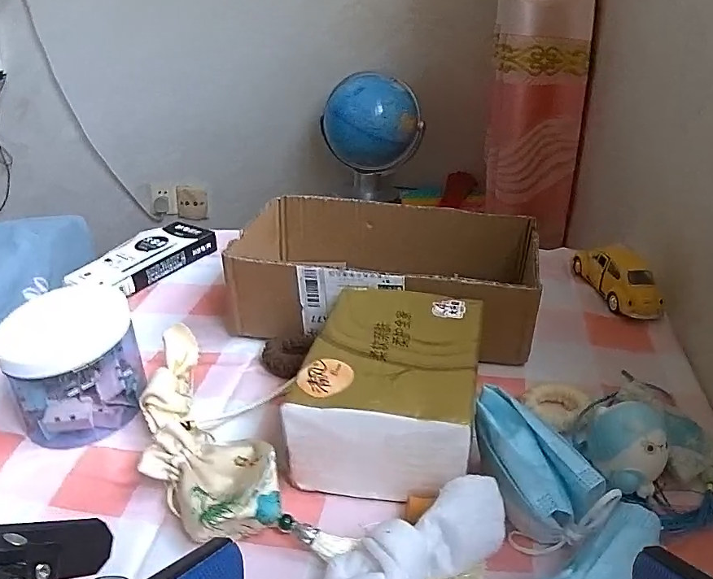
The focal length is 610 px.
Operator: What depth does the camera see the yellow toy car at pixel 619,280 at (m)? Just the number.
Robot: 0.499
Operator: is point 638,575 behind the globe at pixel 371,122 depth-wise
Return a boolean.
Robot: false
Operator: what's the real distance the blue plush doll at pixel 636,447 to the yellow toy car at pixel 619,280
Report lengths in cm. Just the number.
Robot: 24.3
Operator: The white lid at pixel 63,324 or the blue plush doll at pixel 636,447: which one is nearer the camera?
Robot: blue plush doll
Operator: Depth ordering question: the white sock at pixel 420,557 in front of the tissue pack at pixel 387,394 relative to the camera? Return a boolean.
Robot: true
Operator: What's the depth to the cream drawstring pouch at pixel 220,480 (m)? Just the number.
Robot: 0.303
